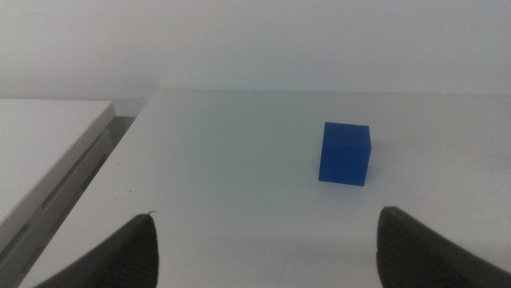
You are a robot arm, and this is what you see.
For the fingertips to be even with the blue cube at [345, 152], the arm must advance 25 centimetres.
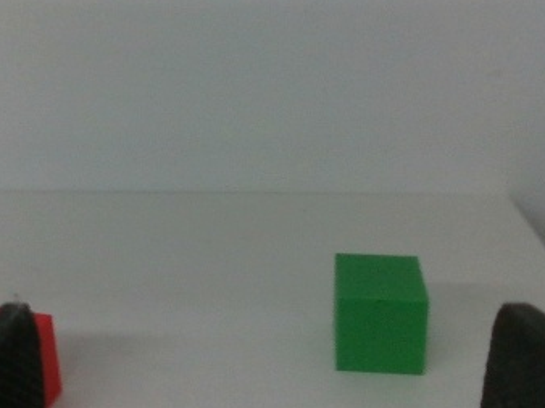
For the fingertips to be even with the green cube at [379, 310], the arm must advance 25 centimetres.
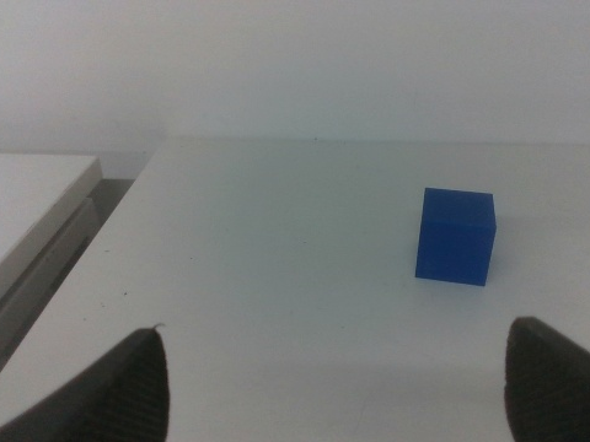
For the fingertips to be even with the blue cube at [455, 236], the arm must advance 25 centimetres.
